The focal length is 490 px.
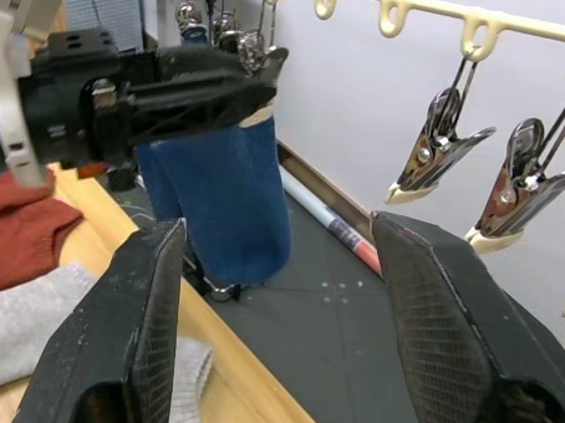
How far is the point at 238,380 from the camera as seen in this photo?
0.370 meters

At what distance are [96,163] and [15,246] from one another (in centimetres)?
25.7

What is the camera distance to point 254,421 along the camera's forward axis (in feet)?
1.155

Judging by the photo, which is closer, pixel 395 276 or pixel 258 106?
pixel 395 276

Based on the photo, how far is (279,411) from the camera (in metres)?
0.360

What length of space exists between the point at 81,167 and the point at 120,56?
0.054 metres

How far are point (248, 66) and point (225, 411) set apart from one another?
24.7cm

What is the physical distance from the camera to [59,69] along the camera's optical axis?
18.9cm

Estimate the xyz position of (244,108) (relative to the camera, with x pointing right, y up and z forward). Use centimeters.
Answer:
(-1.8, 4.8, 22.3)

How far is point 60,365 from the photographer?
62mm

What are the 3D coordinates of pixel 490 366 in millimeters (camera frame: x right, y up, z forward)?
(26, -19, 64)

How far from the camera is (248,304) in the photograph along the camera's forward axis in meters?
1.176

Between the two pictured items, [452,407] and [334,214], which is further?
[334,214]

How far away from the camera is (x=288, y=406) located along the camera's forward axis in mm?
365

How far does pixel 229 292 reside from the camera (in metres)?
1.162

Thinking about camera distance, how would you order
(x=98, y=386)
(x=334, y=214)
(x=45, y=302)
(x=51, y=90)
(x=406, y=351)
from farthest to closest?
1. (x=334, y=214)
2. (x=45, y=302)
3. (x=51, y=90)
4. (x=406, y=351)
5. (x=98, y=386)

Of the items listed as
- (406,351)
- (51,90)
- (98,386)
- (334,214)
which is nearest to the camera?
(98,386)

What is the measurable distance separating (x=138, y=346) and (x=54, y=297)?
1.212 feet

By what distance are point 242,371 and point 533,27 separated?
29.5cm

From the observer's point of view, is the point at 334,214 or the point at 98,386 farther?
the point at 334,214

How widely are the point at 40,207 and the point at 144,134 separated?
0.292 metres

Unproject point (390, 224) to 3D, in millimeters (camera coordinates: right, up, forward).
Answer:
(21, -2, 99)

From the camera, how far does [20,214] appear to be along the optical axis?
0.438 m
